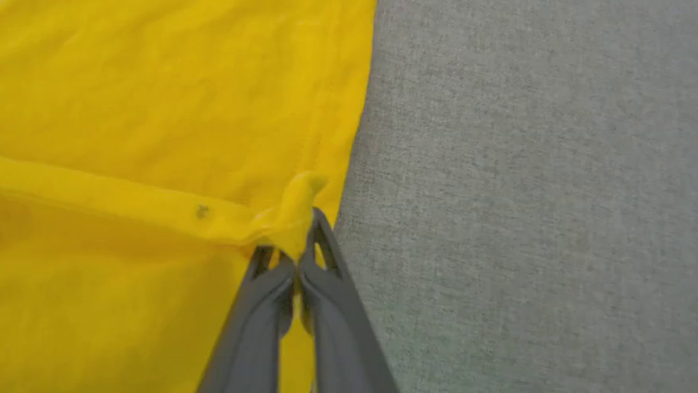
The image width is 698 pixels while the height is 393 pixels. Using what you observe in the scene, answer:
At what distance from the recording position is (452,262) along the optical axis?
0.140m

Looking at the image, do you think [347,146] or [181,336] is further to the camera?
[347,146]

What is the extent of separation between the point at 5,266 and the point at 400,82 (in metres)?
0.145

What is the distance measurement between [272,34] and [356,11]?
1.40 inches

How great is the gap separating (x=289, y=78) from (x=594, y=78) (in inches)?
5.22

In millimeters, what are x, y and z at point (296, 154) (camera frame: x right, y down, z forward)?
(-18, -14, 131)

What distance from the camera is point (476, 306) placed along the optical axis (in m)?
0.139

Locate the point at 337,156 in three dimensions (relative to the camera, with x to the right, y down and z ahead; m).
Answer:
(-0.004, -0.014, 0.133)

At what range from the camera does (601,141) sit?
16.9cm

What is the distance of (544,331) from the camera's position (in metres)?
0.142

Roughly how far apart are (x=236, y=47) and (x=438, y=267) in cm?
10.4

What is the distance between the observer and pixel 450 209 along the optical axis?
145 mm

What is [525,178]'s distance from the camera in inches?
6.10

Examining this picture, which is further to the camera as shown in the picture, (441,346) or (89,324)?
(441,346)

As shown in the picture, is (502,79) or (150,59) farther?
(502,79)

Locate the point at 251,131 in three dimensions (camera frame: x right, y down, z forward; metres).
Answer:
(-0.033, -0.022, 0.130)

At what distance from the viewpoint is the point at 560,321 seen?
0.145 meters

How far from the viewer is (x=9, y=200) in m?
0.101

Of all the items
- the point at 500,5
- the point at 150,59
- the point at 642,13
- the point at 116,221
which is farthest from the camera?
the point at 642,13

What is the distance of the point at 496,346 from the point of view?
0.451ft

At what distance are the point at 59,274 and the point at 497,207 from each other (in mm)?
144

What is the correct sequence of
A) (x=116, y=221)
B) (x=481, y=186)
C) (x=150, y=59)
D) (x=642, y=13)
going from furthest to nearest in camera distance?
1. (x=642, y=13)
2. (x=481, y=186)
3. (x=150, y=59)
4. (x=116, y=221)

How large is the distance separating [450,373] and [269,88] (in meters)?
0.111
